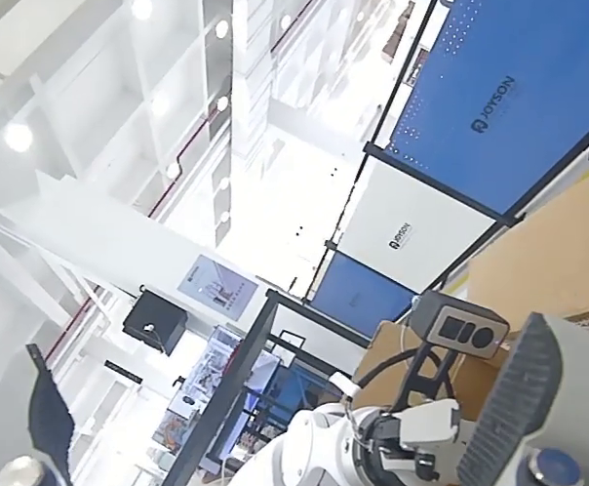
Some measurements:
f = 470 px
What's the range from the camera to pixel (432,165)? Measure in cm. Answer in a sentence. Pixel (432,165) has a depth from the camera of 305.8 cm.
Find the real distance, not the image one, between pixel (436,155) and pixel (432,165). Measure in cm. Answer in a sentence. Measured point to point, pixel (436,155) and pixel (432,165) are 8.7 cm apart.
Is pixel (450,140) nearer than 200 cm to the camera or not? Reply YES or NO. NO.
